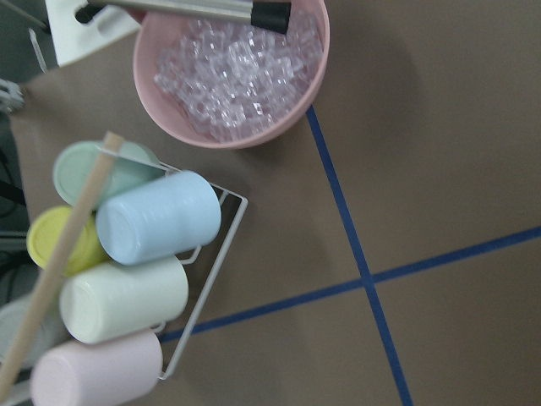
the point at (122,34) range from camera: 0.497 m
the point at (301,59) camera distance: 0.351 m
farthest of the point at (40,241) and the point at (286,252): The point at (286,252)
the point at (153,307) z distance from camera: 0.332 m
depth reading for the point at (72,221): 0.284 m
